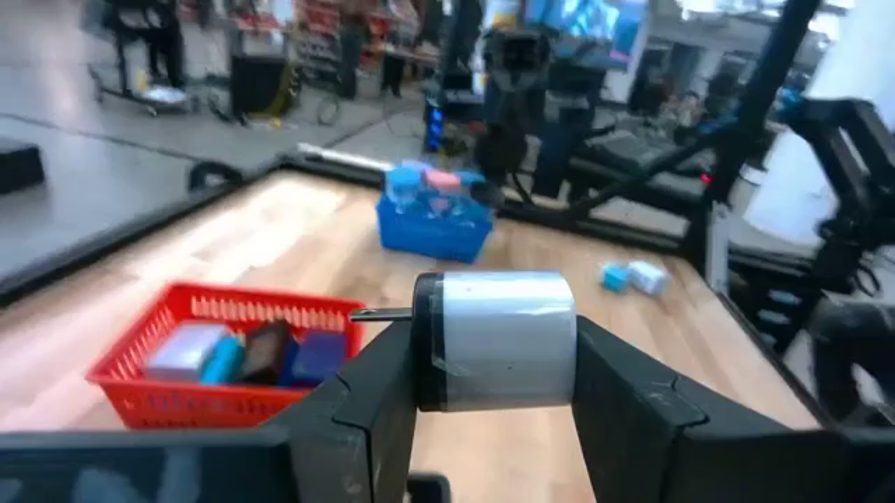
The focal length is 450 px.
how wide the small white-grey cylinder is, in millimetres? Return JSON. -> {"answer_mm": 27}
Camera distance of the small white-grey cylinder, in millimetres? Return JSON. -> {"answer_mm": 90}
